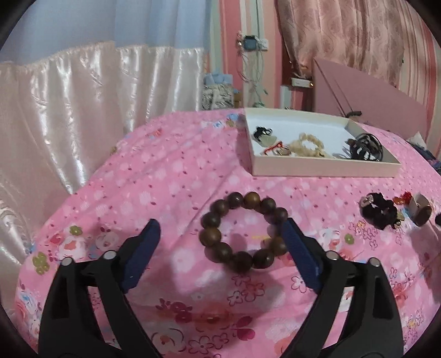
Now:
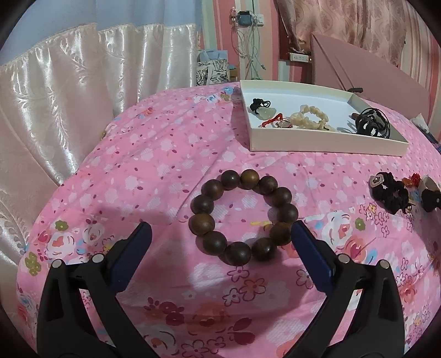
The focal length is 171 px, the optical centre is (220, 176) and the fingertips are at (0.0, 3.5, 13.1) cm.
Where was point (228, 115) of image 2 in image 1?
[233, 141]
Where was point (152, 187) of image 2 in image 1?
[164, 203]
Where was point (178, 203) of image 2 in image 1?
[188, 218]
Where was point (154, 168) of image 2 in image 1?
[166, 187]
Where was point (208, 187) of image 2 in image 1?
[216, 206]
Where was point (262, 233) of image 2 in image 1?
[262, 245]
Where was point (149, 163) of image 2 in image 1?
[161, 182]
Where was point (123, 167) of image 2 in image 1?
[137, 183]
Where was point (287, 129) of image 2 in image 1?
[286, 156]
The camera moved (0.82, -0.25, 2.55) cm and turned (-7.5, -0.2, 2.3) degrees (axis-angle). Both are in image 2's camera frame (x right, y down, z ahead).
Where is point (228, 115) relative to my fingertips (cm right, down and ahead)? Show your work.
Same point in image 1: (233, 141)
Lens distortion: small
Without the rotation = (233, 141) rotated by (7.5, 0.2, -2.3) degrees = (232, 116)
Disparity in x = 232 - 228 = 4 px, too small to triangulate
Estimated depth ≈ 27.7 cm
Right of the camera ≈ 1.4 cm
Down from the camera ≈ -10.3 cm
Offset = (right, down, depth) - fingertips = (1.4, -10.3, 27.7) - (0.0, 3.5, 13.1) = (1.4, -13.8, 14.6) cm
Between the fingers? no
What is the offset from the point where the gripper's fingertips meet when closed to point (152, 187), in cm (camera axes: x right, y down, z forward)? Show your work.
Same point in image 1: (164, 203)
Lens distortion: too large to triangulate
Estimated depth ≈ 17.6 cm
Right of the camera ≈ -7.4 cm
Down from the camera ≈ 1.2 cm
Offset = (right, down, depth) - fingertips = (-7.4, 1.2, 17.6) - (0.0, 3.5, 13.1) = (-7.4, -2.3, 4.5) cm
Between the fingers? no
